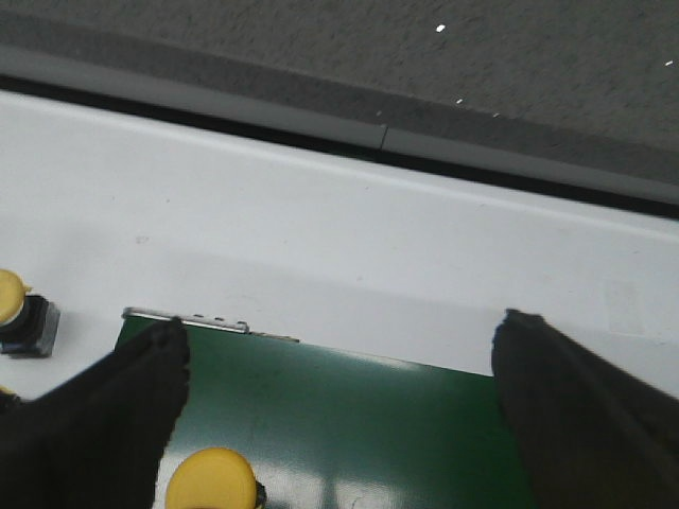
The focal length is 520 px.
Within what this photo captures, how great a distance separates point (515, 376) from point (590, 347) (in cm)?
36.3

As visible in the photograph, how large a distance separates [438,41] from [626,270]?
0.256m

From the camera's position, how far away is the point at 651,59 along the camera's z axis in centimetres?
44.9

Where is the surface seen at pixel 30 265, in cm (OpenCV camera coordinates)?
(-23.4, 2.6, 39.6)

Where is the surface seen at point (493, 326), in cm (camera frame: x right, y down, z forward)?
(12.3, 7.6, 41.7)

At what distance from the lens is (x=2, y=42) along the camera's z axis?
1.373ft

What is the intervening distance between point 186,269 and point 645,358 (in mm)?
372

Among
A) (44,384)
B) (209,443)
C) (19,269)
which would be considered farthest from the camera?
(19,269)

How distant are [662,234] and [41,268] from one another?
1.726 ft

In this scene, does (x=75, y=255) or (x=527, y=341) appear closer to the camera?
(x=527, y=341)

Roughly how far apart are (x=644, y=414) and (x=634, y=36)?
48.7cm

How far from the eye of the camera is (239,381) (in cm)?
31.1

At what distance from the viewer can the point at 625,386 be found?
0.252ft

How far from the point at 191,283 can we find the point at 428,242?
0.648ft

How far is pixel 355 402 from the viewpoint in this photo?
31.3cm

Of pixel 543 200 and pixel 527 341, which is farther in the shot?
pixel 543 200

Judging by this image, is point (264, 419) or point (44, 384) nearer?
point (264, 419)

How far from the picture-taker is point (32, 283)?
39.0 centimetres

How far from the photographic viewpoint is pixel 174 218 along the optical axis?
16.84 inches

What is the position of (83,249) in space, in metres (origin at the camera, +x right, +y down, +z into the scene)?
(-0.200, 0.015, 0.407)

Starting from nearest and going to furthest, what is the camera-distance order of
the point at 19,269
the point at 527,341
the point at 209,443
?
the point at 527,341 → the point at 209,443 → the point at 19,269

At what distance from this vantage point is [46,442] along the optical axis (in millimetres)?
66

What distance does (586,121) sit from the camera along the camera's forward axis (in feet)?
1.333
